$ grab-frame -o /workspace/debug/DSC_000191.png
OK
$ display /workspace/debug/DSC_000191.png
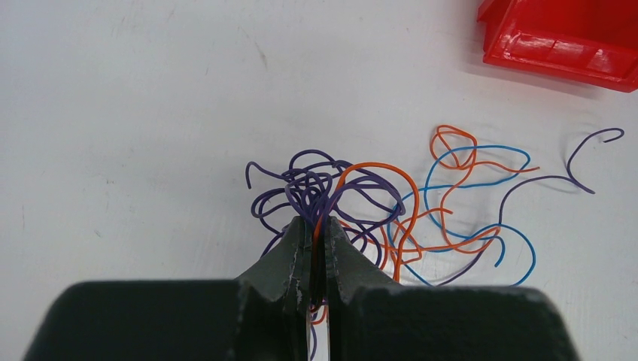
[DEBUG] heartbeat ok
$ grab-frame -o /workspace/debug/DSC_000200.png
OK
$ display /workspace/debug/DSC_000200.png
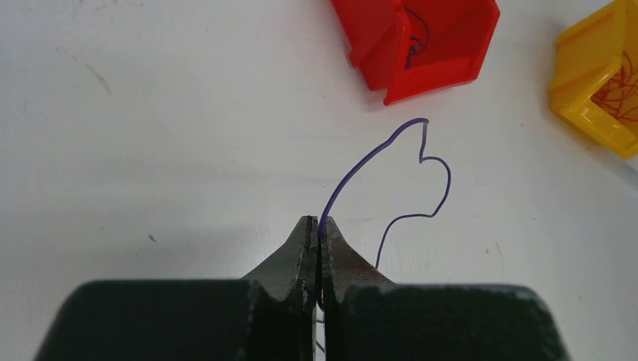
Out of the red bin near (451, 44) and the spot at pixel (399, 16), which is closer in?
spot at pixel (399, 16)
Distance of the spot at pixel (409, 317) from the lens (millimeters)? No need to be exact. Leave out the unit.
32
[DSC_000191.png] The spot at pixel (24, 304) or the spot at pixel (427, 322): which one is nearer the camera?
spot at pixel (427, 322)
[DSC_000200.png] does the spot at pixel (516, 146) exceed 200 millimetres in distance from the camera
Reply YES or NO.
YES
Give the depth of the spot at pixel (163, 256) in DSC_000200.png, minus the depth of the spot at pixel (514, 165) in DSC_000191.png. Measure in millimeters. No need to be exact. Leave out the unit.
-44
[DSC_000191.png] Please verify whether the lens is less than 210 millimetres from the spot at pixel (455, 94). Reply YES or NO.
NO
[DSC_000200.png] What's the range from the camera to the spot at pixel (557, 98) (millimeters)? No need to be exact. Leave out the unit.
408
